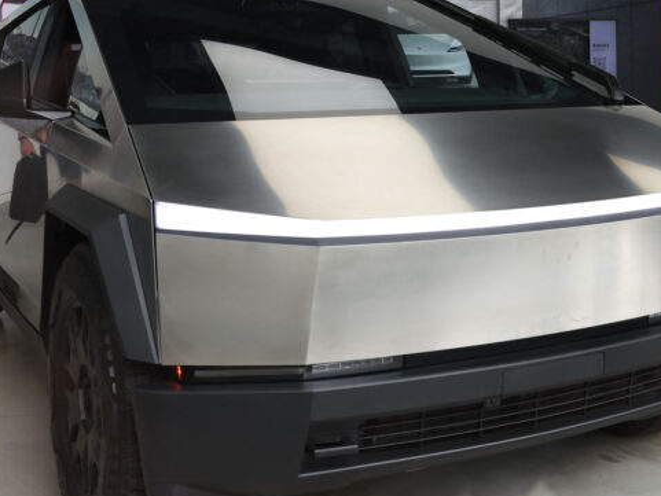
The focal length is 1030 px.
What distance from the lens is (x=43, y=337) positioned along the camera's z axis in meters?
2.47

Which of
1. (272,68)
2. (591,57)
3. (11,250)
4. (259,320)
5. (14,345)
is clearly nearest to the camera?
(259,320)

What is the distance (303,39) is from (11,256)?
3.30 feet

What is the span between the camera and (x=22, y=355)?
3.68 meters

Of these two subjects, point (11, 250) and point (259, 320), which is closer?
point (259, 320)

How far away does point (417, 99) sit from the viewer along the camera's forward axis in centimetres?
226

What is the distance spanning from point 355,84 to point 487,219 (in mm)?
626

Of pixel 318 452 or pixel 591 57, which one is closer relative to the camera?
pixel 318 452

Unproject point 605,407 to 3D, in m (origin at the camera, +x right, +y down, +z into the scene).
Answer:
(0.55, 0.32, 2.03)

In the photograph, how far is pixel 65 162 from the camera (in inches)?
87.0

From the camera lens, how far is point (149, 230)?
1.73m

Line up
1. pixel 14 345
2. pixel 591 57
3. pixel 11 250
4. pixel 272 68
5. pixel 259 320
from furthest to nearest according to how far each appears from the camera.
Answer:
pixel 591 57
pixel 14 345
pixel 11 250
pixel 272 68
pixel 259 320

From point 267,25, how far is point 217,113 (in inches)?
17.1

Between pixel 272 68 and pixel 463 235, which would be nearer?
pixel 463 235

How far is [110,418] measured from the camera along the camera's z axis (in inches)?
73.8

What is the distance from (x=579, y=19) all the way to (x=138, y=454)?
6.96 m

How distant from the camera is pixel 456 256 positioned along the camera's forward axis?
5.83 ft

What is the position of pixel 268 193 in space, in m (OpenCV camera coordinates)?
(-0.11, -0.09, 1.76)

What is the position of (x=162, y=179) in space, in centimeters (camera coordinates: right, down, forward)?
(-29, -12, 177)

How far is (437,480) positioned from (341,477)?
66 cm

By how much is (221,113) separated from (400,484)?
3.18ft

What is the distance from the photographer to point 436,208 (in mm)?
1788

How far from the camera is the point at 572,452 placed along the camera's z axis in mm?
2561
